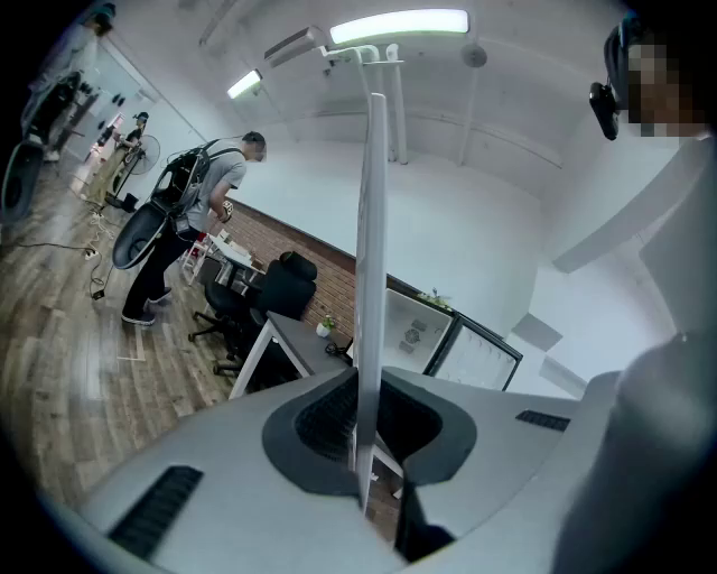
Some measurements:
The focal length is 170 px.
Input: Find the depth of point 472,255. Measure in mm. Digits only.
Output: 1296
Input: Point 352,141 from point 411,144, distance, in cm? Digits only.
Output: 95.9
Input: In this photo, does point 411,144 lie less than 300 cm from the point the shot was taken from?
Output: yes
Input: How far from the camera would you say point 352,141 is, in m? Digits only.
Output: 2.142
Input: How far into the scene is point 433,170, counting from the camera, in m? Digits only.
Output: 1.650
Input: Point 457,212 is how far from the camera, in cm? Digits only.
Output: 143.8
